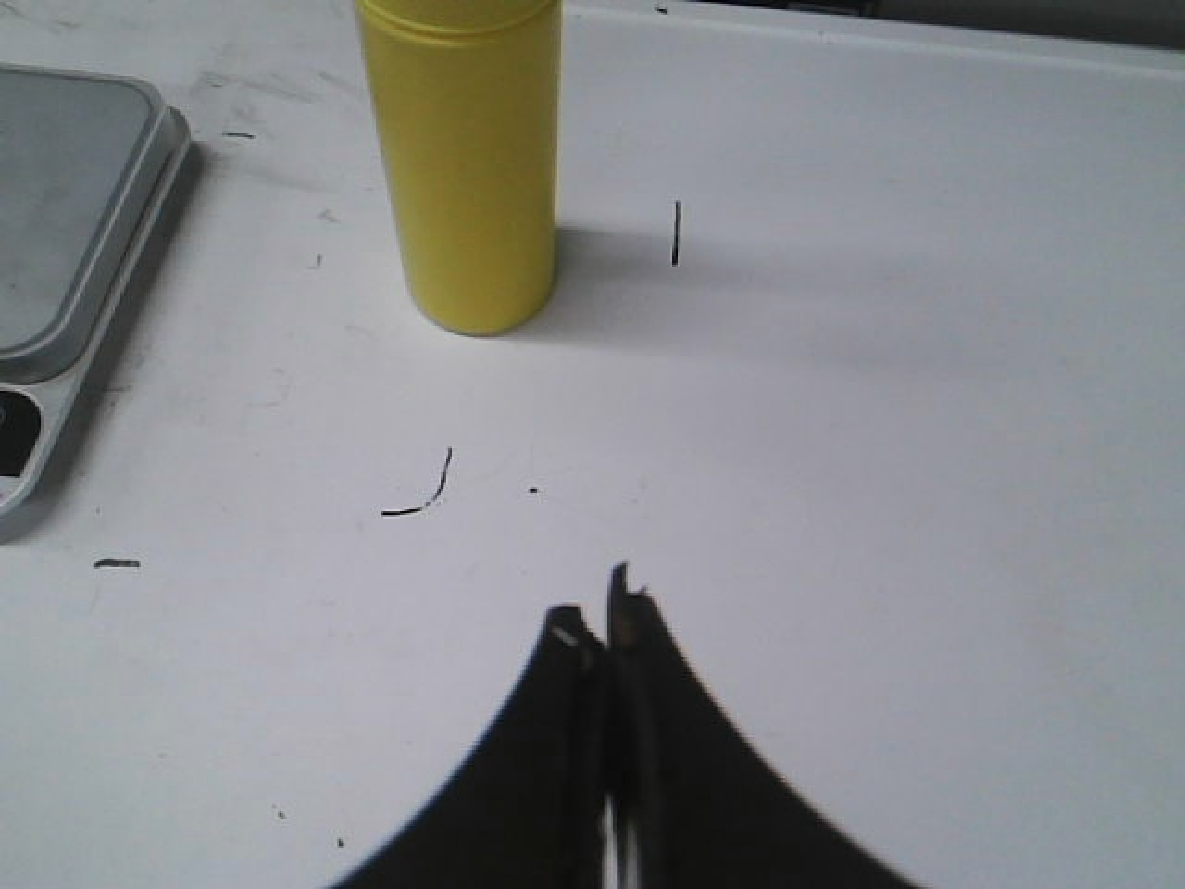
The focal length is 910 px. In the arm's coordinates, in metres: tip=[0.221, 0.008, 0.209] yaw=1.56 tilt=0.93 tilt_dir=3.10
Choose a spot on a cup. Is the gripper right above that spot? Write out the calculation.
Cup: pixel (463, 73)
Going straight down, the gripper lands at: (588, 875)
Error right in the image ~ -0.036 m
Error up in the image ~ 0.195 m
Image right, in the arm's axes = (cos(yaw), sin(yaw)) = (cos(1.56), sin(1.56)) = (0.011, 1.000)
Image up, in the arm's axes = (-sin(yaw), cos(yaw)) = (-1.000, 0.011)
Move = error right * image right + error up * image up = -0.036 * (0.011, 1.000) + 0.195 * (-1.000, 0.011) = (-0.195, -0.034) m
New position = tip + move = (0.221, 0.008) + (-0.195, -0.034) = (0.026, -0.026) m
Length of the move = sqrt((-0.195)**2 + (-0.034)**2) = 0.198 m
Lined up (within 0.02 m)? 0.198 >= 0.02, so no
